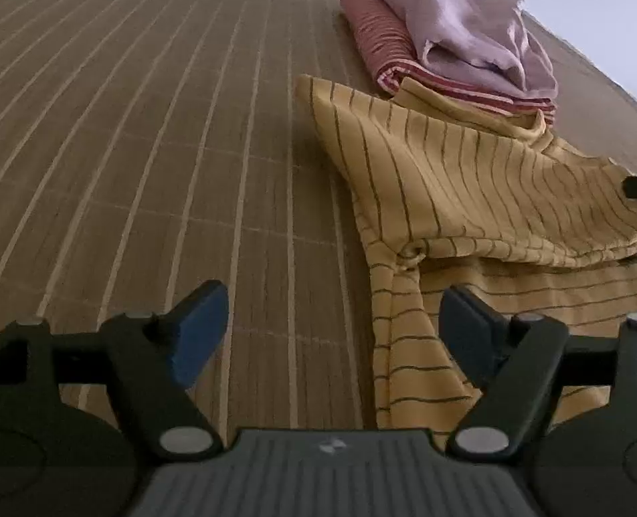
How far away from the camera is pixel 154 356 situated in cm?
8.8

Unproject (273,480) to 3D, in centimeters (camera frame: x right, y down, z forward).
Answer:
(-0.6, 2.8, 5.9)

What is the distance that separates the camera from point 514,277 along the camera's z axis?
297mm

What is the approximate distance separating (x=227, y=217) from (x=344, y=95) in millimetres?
126

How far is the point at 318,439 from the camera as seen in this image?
66 mm

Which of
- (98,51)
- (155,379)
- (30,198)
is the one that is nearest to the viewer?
(155,379)

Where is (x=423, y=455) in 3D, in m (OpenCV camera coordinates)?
(0.013, 0.027, 0.062)

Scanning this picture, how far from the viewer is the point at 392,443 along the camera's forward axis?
0.065 metres

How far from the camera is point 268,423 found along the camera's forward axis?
19.7 centimetres

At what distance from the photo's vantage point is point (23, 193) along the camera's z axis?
24.1 cm

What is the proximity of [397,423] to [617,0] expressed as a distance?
6.830ft

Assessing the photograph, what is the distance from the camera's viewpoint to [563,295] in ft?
0.980

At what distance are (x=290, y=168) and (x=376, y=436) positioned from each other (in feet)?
0.884

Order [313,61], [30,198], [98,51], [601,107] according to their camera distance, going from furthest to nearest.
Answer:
[601,107]
[313,61]
[98,51]
[30,198]

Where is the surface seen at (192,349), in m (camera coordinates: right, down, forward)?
(-0.029, 0.022, 0.113)

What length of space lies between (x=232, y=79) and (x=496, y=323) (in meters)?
0.344

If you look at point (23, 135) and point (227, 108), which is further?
point (227, 108)

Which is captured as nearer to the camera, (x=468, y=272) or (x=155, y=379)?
(x=155, y=379)

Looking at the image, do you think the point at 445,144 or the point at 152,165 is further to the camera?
the point at 445,144

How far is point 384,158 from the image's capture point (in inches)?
11.38

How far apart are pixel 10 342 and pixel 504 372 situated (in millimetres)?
92

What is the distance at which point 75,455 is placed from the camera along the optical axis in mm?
59

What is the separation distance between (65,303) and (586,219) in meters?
0.363
